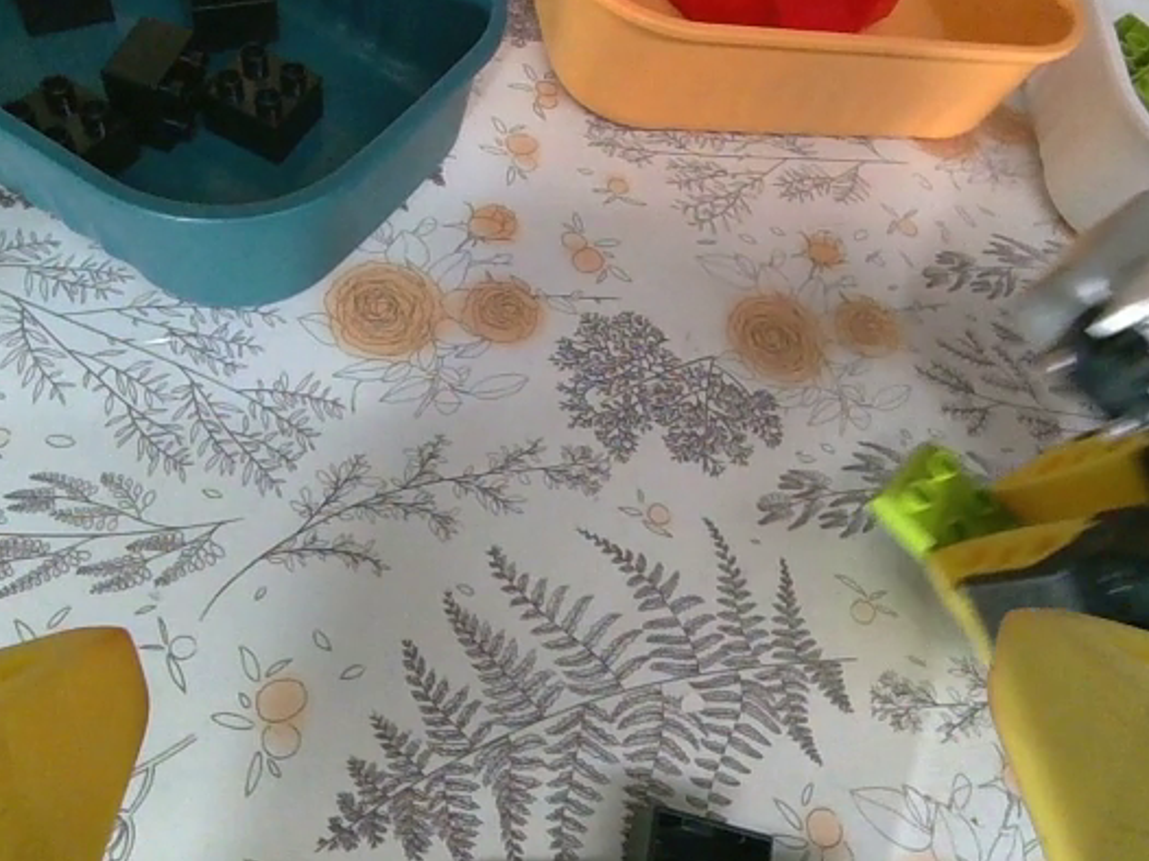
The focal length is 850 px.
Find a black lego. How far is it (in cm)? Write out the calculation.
Position in the image: (708, 842)
Edges: (625, 838), (772, 838)
Apparent size = 772 − 625 = 147 px
Physical size ≈ 3.7 cm
Depth = focal length × physical size / apparent size = 850 × 3.7 / 147 = 21.4 cm
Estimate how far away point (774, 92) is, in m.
0.349
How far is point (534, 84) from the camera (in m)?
0.370
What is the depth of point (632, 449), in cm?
28.8
